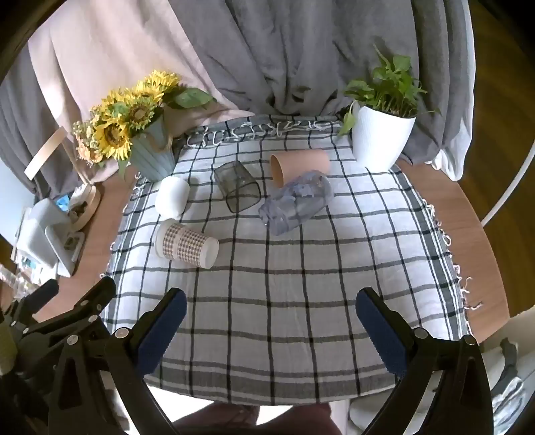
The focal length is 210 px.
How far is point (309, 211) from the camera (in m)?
0.323
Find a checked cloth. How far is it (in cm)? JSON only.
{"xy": [272, 330], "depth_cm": 26.8}
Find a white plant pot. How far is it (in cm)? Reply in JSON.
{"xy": [380, 133], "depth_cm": 33.2}
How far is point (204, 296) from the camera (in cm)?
30.6
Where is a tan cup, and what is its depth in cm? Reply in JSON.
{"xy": [288, 165], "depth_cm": 35.7}
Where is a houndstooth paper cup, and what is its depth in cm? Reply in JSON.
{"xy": [177, 242], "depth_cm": 29.6}
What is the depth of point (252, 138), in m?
0.520
